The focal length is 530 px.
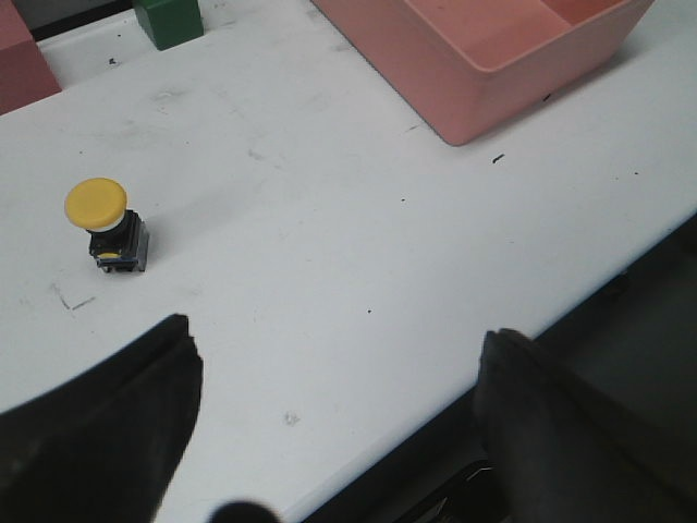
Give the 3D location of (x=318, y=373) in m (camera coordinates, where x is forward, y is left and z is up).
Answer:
(0.376, 0.022, -0.096)

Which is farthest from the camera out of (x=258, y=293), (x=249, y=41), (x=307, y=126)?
(x=249, y=41)

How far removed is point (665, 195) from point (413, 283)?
24.7 cm

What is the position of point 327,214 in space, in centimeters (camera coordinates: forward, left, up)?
(44.2, 1.8, 1.9)

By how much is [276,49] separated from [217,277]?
251 millimetres

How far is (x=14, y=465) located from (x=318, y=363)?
325 millimetres

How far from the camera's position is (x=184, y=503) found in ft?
1.09

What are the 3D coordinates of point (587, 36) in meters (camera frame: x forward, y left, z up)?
(0.446, -0.197, 0.166)

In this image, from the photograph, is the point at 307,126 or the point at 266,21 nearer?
the point at 307,126

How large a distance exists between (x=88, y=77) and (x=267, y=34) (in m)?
0.17

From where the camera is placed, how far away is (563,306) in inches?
16.38

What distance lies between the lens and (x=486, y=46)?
54.7 centimetres

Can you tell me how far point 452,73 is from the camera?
421 millimetres

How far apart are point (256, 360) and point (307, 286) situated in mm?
67

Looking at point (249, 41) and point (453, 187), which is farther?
point (249, 41)

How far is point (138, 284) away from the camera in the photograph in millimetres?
400

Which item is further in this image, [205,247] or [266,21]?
[266,21]

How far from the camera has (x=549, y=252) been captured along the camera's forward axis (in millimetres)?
438

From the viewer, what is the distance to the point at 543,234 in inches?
17.56

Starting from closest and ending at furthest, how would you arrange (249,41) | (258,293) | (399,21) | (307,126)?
1. (258,293)
2. (399,21)
3. (307,126)
4. (249,41)

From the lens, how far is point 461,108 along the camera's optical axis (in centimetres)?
43.9

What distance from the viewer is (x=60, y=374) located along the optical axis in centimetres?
36.5

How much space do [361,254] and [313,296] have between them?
5.3 cm
